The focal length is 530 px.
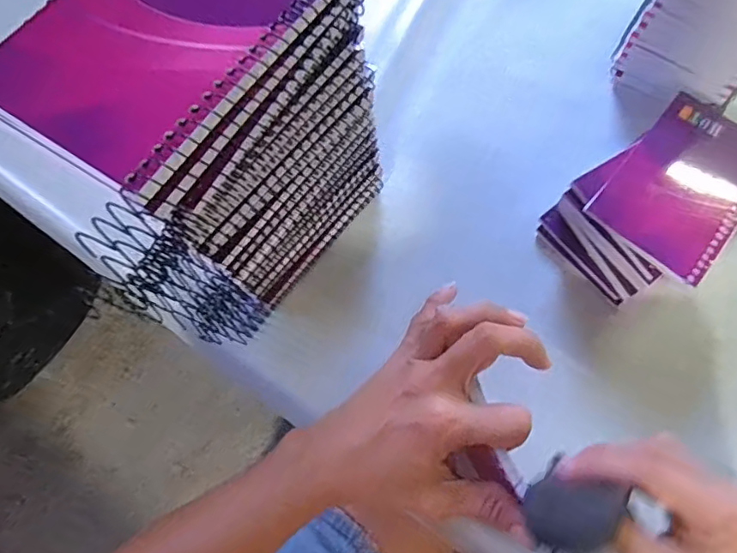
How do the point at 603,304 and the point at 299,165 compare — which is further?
the point at 603,304

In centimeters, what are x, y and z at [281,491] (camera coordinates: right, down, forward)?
(-4.6, 11.3, 29.2)

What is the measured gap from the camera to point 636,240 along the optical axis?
334mm

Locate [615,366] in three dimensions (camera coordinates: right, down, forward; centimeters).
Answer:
(16.8, 6.0, 36.2)

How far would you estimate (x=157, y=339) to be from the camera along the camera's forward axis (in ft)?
3.65

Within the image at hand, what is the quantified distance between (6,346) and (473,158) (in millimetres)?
920

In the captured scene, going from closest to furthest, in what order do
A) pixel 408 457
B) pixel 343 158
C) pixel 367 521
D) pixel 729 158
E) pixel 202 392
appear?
pixel 408 457 → pixel 343 158 → pixel 729 158 → pixel 367 521 → pixel 202 392

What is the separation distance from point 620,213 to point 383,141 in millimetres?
182

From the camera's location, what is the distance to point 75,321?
3.601 feet

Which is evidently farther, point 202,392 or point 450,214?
point 202,392

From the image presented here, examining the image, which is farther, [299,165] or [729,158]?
[729,158]

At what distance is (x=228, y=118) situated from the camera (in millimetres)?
191

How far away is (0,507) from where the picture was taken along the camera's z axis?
1064mm

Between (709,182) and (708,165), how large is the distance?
0.049ft

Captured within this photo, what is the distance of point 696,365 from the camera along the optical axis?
36.2cm

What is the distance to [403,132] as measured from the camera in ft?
1.39

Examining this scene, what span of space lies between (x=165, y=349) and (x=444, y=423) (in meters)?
0.96

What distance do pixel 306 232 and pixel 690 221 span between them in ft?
0.81

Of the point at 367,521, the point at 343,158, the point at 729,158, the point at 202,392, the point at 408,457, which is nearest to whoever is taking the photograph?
the point at 408,457

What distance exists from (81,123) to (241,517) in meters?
0.21

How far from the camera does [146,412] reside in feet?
3.64

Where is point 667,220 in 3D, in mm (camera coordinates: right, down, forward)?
(192, -37, 336)

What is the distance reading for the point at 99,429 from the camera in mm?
1100
